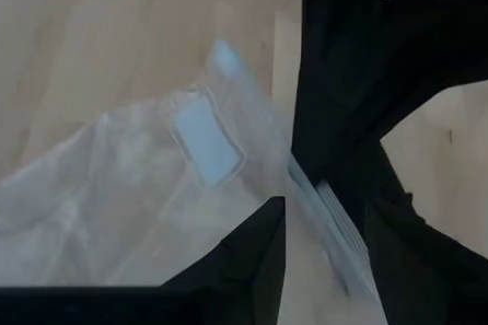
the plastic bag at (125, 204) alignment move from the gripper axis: Left 10.0cm / down 3.4cm.
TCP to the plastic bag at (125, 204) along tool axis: 7.0cm.
